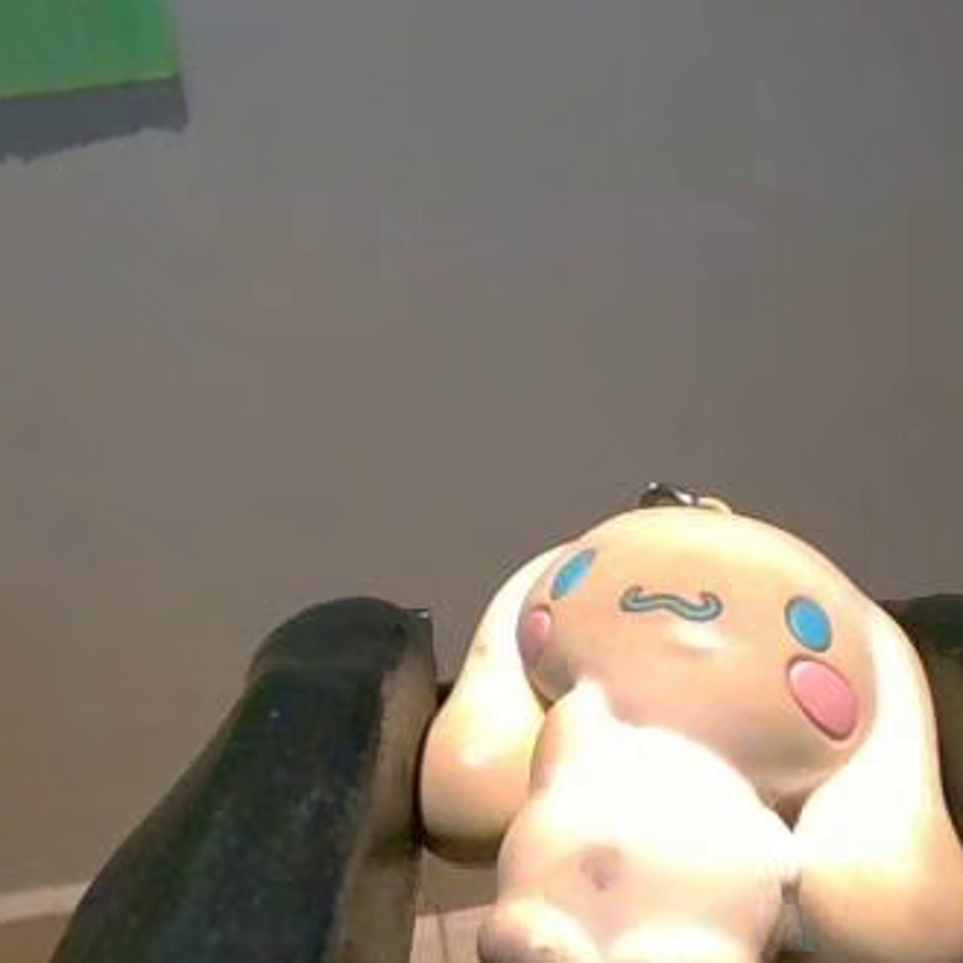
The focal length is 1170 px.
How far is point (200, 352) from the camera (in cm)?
61.6
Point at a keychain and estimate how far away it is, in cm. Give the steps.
Pixel: (683, 759)
Edge pixels: (436, 714), (957, 838)
Span in pixels = sqrt((957 - 436)^2 + (838 - 714)^2) = 536 px
Real span: about 3.8 cm
Distance from the camera = focal length * real span / span in pixels = 1170 * 3.8 / 536 = 8.3 cm
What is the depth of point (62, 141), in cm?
53.5
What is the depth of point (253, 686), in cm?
8.1
